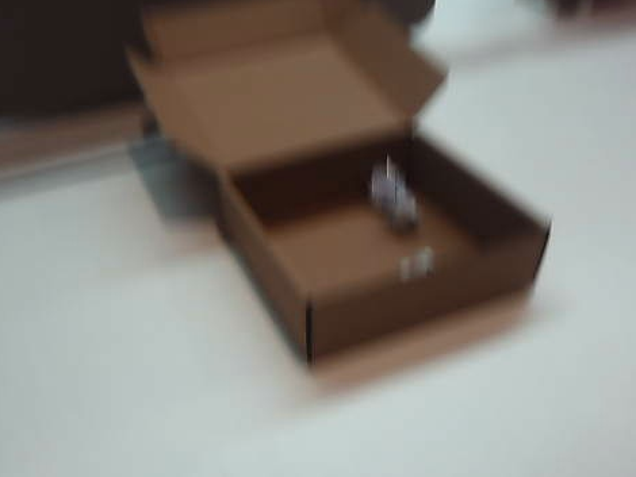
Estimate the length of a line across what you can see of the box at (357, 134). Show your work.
Actual size ≈ 25.6 cm
Endpoints: (222, 219), (439, 84)
Size in pixels = √((439 - 222)² + (219 - 84)²) = 256 px
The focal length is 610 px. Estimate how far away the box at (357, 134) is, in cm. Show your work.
Distance = focal length × actual size / size in pixels = 610 × 25.6 / 256 = 61.0 cm
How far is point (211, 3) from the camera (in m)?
0.76
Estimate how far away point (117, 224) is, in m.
0.60
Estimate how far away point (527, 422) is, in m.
0.41
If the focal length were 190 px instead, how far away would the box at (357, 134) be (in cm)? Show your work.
Distance = focal length × actual size / size in pixels = 190 × 25.6 / 256 = 19.0 cm
